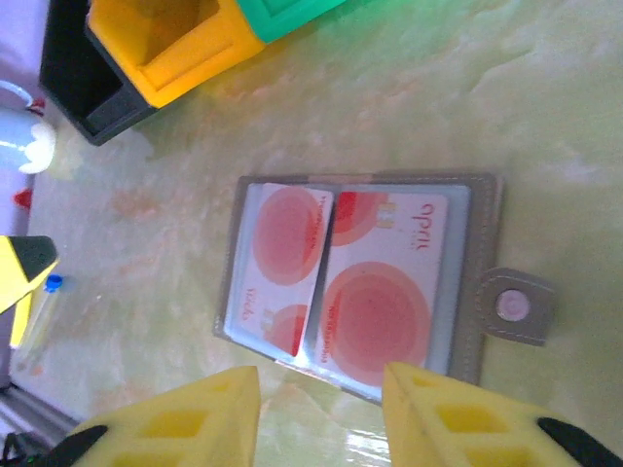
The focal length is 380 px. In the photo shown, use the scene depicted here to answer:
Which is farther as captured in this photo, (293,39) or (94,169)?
(94,169)

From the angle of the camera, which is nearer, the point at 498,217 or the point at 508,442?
the point at 508,442

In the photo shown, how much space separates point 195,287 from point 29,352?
0.388m

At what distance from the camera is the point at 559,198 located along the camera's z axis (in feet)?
0.444

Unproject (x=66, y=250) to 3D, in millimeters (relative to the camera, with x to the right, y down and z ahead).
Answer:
(-303, 20, 459)

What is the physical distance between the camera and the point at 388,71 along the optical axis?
0.624 ft

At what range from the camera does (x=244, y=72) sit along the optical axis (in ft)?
0.885

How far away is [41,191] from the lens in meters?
0.565

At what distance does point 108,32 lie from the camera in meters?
0.259

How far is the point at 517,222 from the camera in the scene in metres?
0.143

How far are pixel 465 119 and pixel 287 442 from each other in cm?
18.3

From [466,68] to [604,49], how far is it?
0.049 meters

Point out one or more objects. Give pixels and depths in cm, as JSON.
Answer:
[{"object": "card holder", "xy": [355, 277], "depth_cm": 17.6}]

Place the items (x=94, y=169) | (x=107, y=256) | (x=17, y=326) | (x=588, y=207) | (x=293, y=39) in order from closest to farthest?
(x=588, y=207) → (x=293, y=39) → (x=107, y=256) → (x=94, y=169) → (x=17, y=326)

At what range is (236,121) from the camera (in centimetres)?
26.9

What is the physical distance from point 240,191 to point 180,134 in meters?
0.113

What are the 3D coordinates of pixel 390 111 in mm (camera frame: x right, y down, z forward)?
(38, -61, 187)

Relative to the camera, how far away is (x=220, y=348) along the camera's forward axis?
246mm
